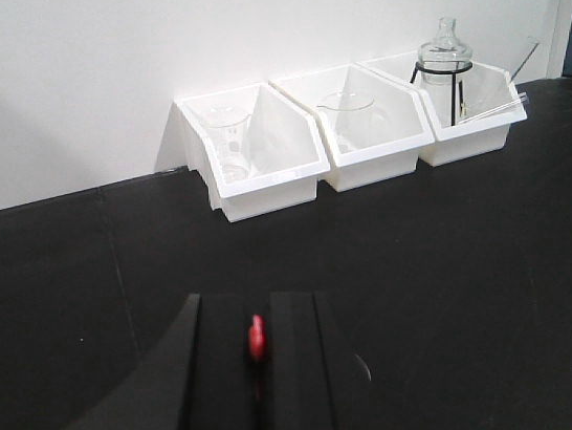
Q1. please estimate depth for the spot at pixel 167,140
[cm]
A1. Around 80 cm.

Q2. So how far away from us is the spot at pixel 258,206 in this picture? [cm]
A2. Roughly 68 cm from the viewpoint.

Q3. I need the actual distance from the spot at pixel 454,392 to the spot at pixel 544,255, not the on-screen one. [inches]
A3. Straight line: 9 in.

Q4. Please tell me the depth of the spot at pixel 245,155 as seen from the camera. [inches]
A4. Somewhere near 32 in.

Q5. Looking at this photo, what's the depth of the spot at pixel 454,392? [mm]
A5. 442 mm from the camera.

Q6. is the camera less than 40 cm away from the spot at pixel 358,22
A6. no

